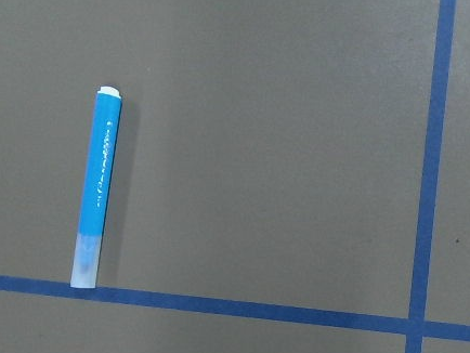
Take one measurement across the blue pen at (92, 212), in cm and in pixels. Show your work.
Actual size ≈ 13.3 cm
Opposite edges: (82, 287), (110, 86)
Size in pixels = √((110 - 82)² + (287 - 86)²) = 203 px
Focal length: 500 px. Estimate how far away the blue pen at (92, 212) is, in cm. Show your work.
Depth = focal length · actual size / size in pixels = 500 · 13.3 / 203 = 32.8 cm
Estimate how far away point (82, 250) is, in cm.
32.7
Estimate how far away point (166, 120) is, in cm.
33.6
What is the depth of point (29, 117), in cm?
34.4
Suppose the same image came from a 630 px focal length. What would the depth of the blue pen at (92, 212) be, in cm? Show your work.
Depth = focal length · actual size / size in pixels = 630 · 13.3 / 203 = 41.3 cm
